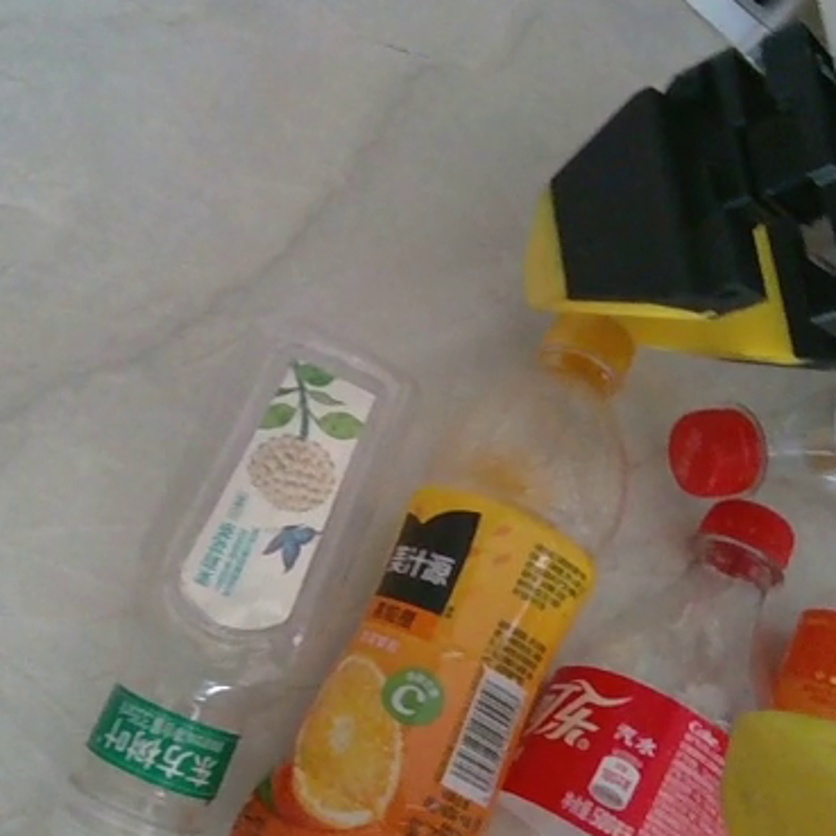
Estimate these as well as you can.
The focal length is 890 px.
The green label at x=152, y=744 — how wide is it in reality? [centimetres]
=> 1.8 centimetres
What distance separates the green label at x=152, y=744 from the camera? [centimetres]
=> 23.3 centimetres
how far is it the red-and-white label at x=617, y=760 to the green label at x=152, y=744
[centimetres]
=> 12.7 centimetres
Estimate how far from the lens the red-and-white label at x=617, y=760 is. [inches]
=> 9.7 inches
